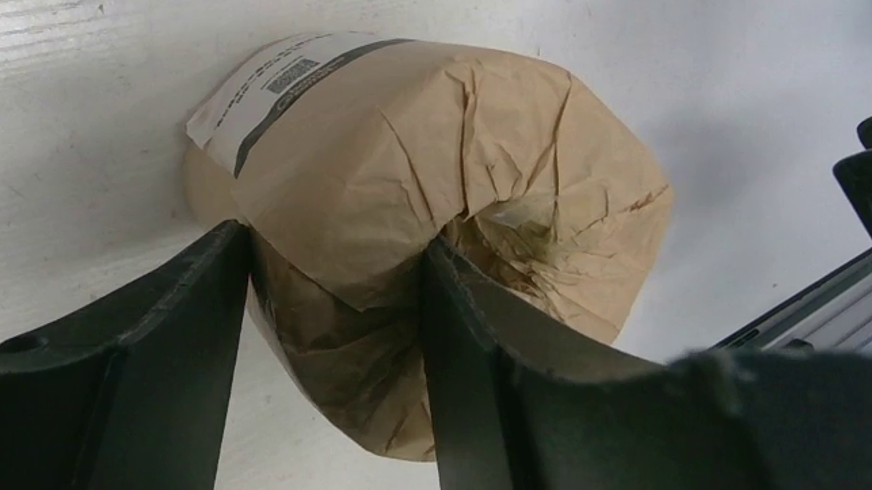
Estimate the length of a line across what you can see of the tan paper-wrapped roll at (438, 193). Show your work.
Real size ~ 8.8 cm
Edges: (265, 307), (592, 93)
Size in the image = sqrt((592 - 265)**2 + (307 - 93)**2) = 391 px
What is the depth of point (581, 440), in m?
0.049
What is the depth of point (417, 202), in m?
0.120
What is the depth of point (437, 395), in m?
0.108
